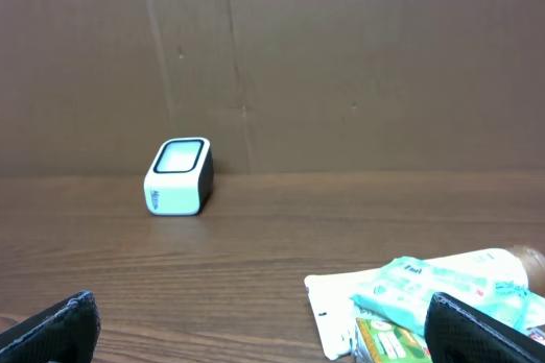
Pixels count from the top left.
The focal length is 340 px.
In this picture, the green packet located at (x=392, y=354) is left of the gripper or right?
My answer: right.
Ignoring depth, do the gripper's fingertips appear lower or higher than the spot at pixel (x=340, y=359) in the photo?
In the photo, the gripper's fingertips appear higher than the spot at pixel (x=340, y=359).
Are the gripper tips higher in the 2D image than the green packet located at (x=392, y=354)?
Yes.
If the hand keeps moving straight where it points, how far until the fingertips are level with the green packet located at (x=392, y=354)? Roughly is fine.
9 centimetres more.
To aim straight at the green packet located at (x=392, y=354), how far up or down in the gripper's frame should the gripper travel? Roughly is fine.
Offset is 12 centimetres down.
